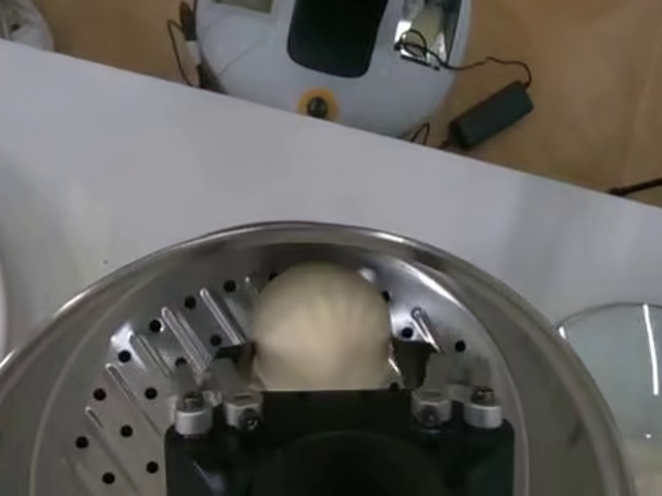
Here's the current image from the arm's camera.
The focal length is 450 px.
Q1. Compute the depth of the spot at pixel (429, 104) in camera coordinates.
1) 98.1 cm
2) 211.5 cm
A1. 1) 98.1 cm

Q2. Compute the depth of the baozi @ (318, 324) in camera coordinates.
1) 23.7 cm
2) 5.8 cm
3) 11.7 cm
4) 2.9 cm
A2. 1) 23.7 cm

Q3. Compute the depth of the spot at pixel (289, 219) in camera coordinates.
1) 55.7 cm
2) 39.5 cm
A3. 2) 39.5 cm

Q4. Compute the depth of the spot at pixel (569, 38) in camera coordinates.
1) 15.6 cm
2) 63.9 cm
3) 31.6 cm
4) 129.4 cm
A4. 4) 129.4 cm

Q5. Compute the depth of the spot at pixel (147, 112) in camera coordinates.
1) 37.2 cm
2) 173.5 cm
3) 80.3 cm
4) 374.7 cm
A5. 1) 37.2 cm

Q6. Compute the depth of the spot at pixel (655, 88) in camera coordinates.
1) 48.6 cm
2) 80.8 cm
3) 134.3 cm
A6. 3) 134.3 cm

